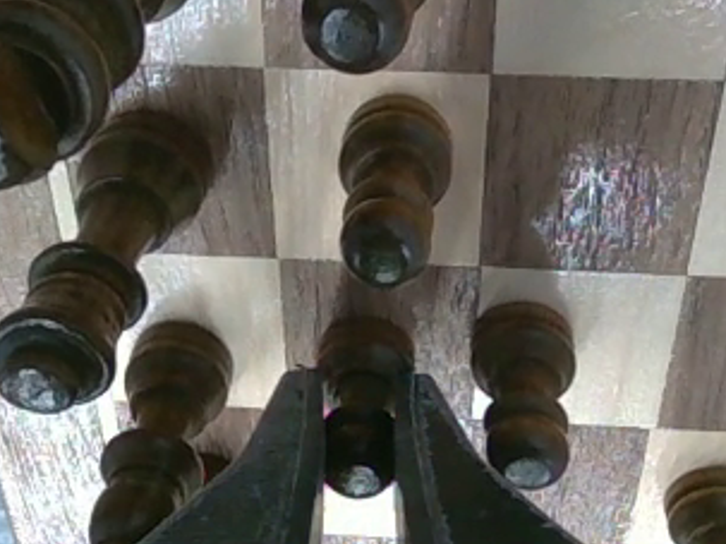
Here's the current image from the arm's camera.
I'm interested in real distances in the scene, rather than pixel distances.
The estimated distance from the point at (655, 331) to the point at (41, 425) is 0.104 m.
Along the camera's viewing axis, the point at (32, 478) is 0.188 m out.
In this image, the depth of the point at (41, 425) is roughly 0.179 m.
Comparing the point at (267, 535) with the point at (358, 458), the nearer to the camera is the point at (267, 535).
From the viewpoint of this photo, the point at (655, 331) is 0.155 m away.
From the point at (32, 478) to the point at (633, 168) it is 0.119 m.
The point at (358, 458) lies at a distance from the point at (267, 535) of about 0.049 m.
